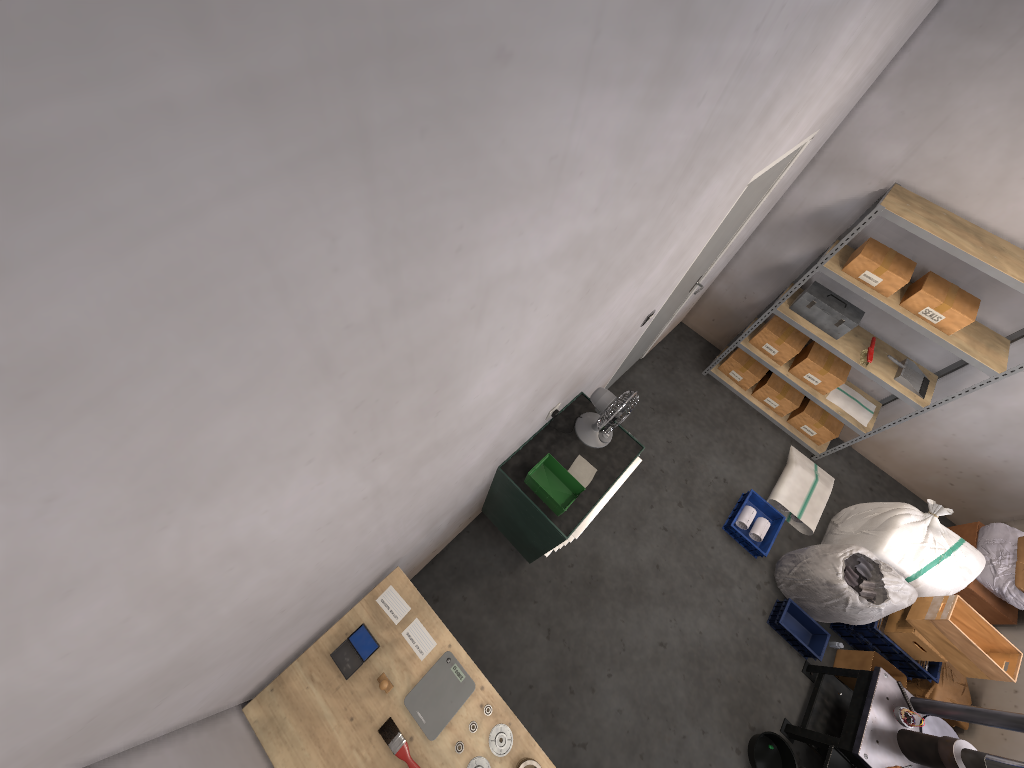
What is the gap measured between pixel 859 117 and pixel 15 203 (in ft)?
11.972

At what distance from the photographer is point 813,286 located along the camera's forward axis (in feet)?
9.341

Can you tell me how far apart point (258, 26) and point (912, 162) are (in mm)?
3559

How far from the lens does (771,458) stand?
3.320 m

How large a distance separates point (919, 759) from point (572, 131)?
10.275 ft

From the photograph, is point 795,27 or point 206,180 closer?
point 206,180

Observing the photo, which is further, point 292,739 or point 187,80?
point 292,739

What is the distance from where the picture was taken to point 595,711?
2187 millimetres

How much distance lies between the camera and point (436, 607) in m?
2.329

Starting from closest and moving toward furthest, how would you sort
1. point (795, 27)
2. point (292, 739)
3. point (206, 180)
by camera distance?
point (206, 180) < point (795, 27) < point (292, 739)

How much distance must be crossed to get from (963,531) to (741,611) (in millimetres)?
1882

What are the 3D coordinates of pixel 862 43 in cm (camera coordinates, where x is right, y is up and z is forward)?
(126.9, 123.3, 137.2)

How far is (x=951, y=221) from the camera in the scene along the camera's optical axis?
88.96 inches

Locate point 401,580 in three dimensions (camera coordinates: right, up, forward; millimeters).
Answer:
(-465, -827, 1595)

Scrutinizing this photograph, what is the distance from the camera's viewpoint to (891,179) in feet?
7.996

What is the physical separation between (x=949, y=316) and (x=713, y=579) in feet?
7.277

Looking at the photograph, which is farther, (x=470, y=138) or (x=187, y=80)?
(x=470, y=138)

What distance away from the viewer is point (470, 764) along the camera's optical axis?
1324 mm

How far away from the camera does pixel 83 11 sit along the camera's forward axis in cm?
17.6

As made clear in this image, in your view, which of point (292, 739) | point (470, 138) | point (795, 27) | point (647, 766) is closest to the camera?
point (470, 138)

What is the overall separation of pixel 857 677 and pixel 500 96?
10.848ft

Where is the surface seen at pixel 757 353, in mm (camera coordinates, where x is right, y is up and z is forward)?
(2095, 260, 3234)

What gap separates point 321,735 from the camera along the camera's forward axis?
4.301 ft
